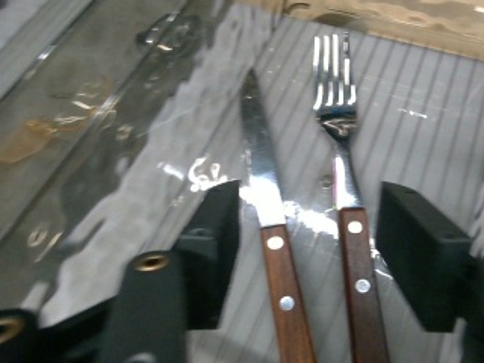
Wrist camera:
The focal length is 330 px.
Query: In image coordinates where y increases downward, which object has the smaller y value: the handle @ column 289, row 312 or the blade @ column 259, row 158?
1. the handle
2. the blade
Result: 2.
Query: When a scanner sweeps this picture from top to bottom, does it reach the handle earlier than the blade?
1. yes
2. no
Result: 2.
